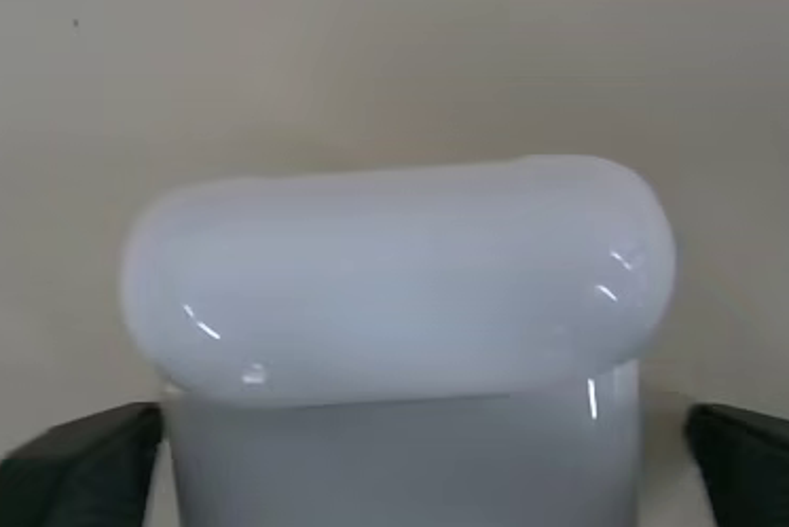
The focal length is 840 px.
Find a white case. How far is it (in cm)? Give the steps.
Pixel: (398, 401)
Endpoints: (166, 419), (638, 385)
Size in the image = sqrt((638 - 166)^2 + (419 - 385)^2) = 473 px
True size: about 5.0 cm
Distance = focal length * true size / size in the image = 840 * 5.0 / 473 = 8.9 cm
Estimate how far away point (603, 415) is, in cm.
8.2
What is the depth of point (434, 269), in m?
0.07
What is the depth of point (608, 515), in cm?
8.7
